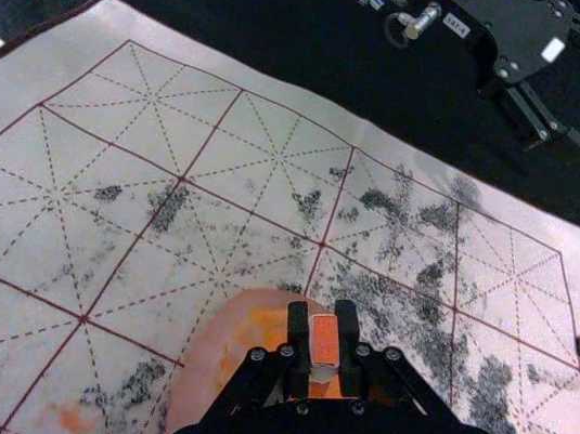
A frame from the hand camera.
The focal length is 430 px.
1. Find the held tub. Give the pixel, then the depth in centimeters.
I can't see the held tub here.
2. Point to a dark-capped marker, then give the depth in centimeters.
I can't tell, because I don't see any dark-capped marker.
